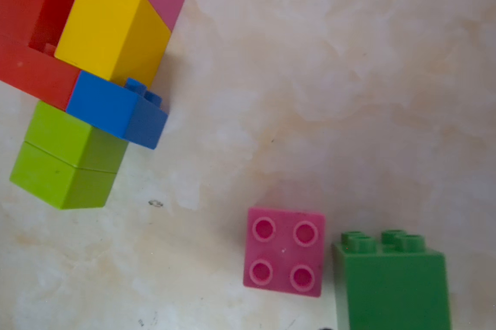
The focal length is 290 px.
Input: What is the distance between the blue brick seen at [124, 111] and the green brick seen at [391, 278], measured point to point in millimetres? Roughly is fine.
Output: 120 millimetres.
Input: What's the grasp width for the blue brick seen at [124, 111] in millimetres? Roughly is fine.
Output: 24 millimetres.
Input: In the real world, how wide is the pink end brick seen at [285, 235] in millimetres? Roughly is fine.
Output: 31 millimetres.
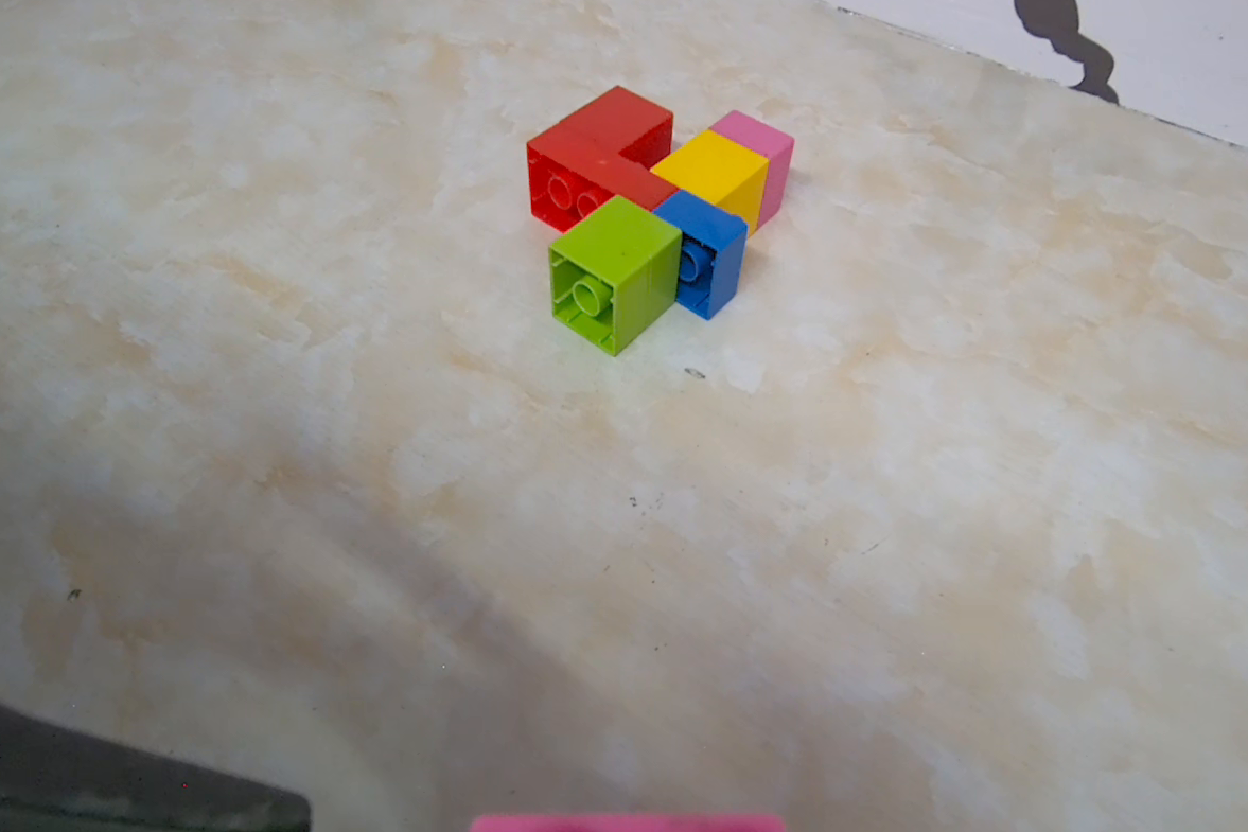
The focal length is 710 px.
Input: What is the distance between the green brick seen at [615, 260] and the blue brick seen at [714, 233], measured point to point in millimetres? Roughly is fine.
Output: 39 millimetres.
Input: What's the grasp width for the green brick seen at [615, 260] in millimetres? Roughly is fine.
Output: 52 millimetres.
